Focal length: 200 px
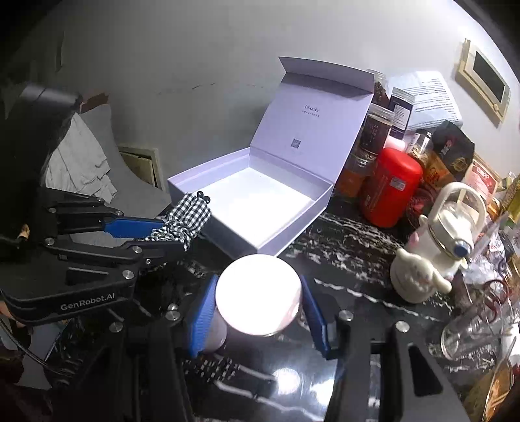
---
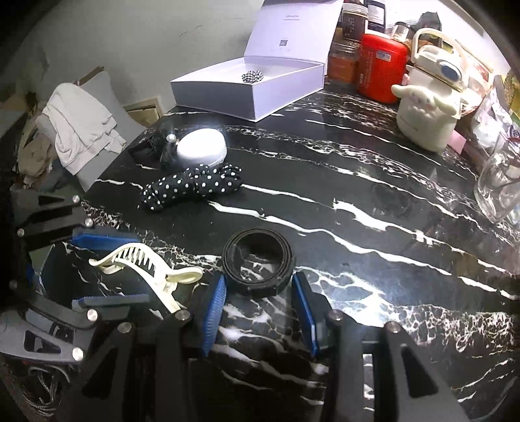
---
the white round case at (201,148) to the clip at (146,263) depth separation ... 0.04 metres
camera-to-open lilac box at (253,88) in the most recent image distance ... 0.21 metres
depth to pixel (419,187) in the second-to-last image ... 0.31 metres
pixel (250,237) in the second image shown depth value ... 0.13 metres
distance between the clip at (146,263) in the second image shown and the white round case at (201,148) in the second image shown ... 0.11 metres
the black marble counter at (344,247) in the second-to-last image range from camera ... 0.33 metres
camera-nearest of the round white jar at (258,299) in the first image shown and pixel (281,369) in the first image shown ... the round white jar at (258,299) in the first image shown
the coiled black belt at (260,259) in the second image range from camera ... 0.14 metres
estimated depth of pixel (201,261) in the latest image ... 0.14 metres
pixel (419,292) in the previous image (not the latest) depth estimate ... 0.20 metres
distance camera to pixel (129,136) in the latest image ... 0.74 metres
